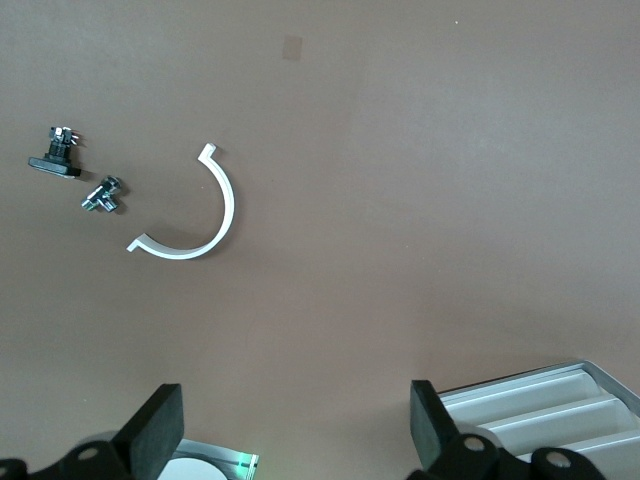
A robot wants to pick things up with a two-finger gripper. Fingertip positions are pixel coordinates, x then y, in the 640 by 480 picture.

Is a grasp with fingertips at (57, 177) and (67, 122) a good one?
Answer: Yes

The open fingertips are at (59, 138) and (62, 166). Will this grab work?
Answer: No

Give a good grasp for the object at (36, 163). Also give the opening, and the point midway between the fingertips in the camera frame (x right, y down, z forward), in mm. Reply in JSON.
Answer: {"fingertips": [[54, 120], [66, 183]], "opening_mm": 86, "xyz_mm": [-366, -128, 536]}

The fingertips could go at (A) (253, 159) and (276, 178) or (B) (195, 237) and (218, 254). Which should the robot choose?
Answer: B

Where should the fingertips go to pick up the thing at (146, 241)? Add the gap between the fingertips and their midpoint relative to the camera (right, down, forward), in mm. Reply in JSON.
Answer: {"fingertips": [[212, 229], [228, 242]], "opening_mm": 29, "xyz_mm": [-151, -13, 569]}

